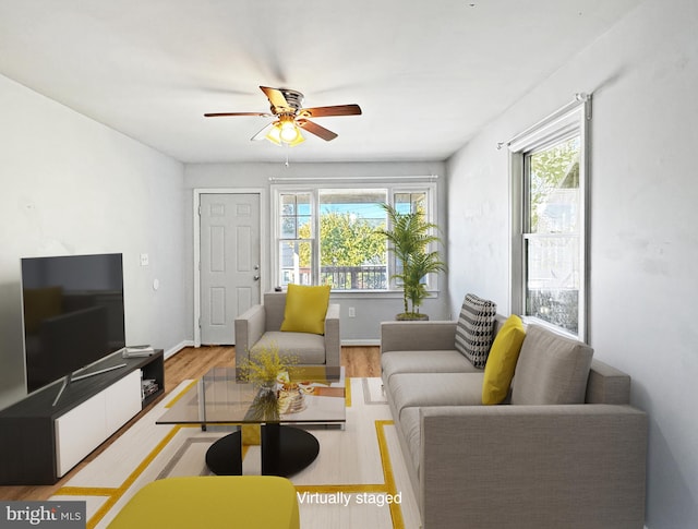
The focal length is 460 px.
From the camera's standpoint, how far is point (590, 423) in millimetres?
1816

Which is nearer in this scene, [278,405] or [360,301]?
[278,405]

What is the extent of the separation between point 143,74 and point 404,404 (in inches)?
98.4

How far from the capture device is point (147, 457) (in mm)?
2748

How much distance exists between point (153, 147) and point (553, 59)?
4.02 metres

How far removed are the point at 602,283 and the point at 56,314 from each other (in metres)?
3.10

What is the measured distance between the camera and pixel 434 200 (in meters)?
5.79

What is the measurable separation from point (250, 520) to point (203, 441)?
5.49 feet

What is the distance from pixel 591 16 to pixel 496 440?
6.37 feet

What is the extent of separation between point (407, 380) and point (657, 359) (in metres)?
1.33

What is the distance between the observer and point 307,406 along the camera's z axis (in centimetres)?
255

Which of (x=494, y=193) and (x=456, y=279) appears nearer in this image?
(x=494, y=193)

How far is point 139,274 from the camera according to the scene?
456 centimetres

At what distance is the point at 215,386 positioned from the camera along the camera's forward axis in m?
2.91

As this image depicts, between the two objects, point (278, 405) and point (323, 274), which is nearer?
point (278, 405)

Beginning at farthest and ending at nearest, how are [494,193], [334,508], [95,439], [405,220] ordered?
[405,220]
[494,193]
[95,439]
[334,508]

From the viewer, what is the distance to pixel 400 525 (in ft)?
6.84

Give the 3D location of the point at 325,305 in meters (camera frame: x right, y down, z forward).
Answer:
(-0.22, 0.39, 4.32)

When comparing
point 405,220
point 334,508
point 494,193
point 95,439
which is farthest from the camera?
point 405,220

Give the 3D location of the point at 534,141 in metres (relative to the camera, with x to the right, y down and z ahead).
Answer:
(1.25, -0.83, 3.07)

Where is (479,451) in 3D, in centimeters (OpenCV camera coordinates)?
(52, 74, 181)

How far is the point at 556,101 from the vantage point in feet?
9.16

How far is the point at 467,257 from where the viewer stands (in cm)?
480
